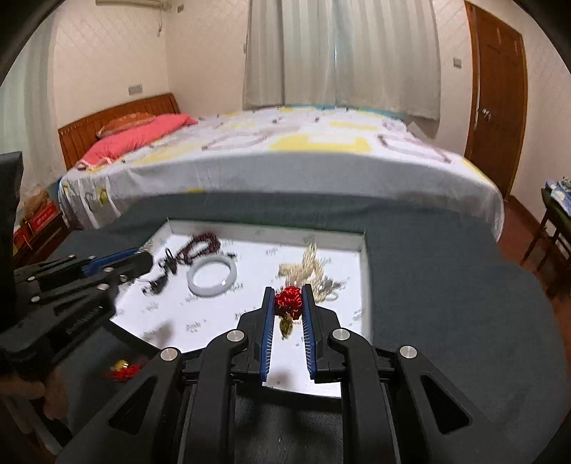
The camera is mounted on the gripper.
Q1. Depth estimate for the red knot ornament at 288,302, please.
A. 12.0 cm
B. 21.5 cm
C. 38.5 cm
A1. A

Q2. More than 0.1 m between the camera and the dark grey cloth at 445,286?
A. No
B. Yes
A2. B

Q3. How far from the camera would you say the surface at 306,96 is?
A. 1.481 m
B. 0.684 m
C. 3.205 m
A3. A

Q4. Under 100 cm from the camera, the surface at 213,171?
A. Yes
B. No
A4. A

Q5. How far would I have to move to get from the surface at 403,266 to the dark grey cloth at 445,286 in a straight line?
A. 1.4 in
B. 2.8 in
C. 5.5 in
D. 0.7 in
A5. B

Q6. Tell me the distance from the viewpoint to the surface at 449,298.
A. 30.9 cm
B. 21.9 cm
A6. B

